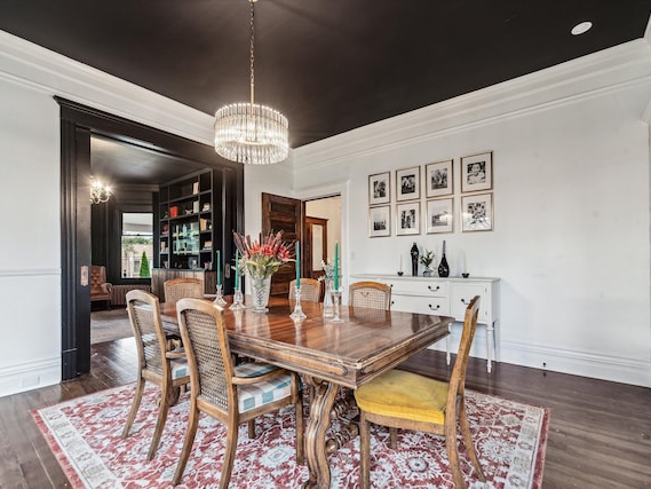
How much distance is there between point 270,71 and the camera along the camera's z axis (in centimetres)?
316

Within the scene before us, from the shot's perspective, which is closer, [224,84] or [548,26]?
[548,26]

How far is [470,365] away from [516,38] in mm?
3030

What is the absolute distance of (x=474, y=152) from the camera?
3.71 metres

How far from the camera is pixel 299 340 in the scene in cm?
153

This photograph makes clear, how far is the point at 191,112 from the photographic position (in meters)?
4.07

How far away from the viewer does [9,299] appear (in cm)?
281

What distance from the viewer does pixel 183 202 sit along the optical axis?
6.55 metres

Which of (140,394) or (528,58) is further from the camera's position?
(528,58)

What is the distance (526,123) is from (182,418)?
4111 millimetres

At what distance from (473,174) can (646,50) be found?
64.9 inches

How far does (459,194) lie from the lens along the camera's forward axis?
380cm

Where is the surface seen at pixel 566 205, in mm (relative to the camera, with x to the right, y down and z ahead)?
(2332, -376, 3152)

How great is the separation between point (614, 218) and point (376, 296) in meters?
2.28

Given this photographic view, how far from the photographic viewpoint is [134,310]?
2.01 m

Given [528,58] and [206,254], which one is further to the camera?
[206,254]

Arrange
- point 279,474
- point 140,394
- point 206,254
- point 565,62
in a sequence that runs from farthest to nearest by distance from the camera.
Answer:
point 206,254, point 565,62, point 140,394, point 279,474

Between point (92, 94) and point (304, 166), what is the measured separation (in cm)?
293

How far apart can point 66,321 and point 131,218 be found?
5.51 m

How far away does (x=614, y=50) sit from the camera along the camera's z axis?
286cm

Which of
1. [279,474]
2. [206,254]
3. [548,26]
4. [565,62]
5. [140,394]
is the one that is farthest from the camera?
[206,254]

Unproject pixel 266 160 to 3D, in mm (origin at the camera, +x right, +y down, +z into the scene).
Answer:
(-571, -801, 3146)

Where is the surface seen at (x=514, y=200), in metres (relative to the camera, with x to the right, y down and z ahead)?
(1.99, -0.46, 3.45)
